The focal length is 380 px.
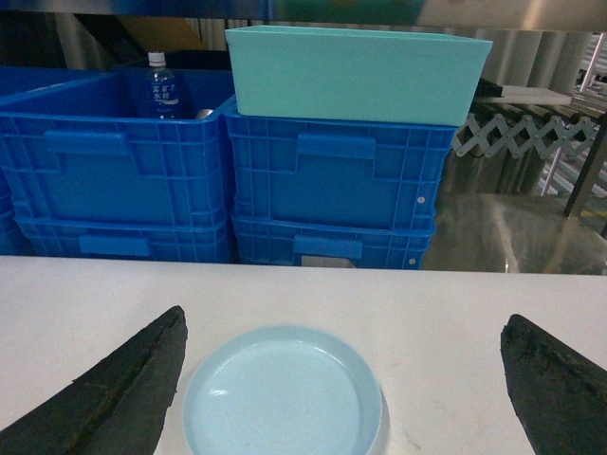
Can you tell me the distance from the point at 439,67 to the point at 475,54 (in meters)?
0.042

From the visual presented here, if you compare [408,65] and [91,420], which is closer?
[91,420]

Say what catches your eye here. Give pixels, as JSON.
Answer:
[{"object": "folding lattice", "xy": [512, 132]}]

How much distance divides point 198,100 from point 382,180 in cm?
52.0

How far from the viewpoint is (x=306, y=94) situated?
18.72 inches

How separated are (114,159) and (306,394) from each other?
1.259 ft

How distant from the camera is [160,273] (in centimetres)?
53.8

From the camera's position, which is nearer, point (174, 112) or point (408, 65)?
point (408, 65)

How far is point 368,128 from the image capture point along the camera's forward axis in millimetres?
495

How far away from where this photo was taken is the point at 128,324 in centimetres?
45.3

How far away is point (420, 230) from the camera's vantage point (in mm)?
571

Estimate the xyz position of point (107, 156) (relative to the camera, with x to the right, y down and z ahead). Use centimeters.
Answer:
(-26.4, -10.4, 50.0)

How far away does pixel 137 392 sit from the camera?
0.256 ft

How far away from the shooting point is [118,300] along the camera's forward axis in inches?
19.21

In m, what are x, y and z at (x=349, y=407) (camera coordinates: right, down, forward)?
(0.040, 0.166, 0.366)

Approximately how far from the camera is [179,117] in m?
0.810

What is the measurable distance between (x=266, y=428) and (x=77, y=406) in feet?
1.022

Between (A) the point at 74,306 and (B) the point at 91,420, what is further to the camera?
(A) the point at 74,306
